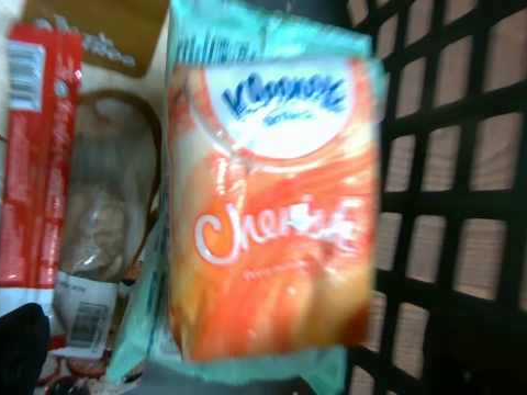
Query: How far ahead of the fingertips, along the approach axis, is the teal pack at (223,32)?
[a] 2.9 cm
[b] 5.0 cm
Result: [b] 5.0 cm
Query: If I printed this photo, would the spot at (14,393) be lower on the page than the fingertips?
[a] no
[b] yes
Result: [b] yes
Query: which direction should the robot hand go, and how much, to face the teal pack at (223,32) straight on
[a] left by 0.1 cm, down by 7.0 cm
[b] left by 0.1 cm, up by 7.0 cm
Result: [b] left by 0.1 cm, up by 7.0 cm
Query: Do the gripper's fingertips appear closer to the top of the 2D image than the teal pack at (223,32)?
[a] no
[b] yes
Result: [a] no
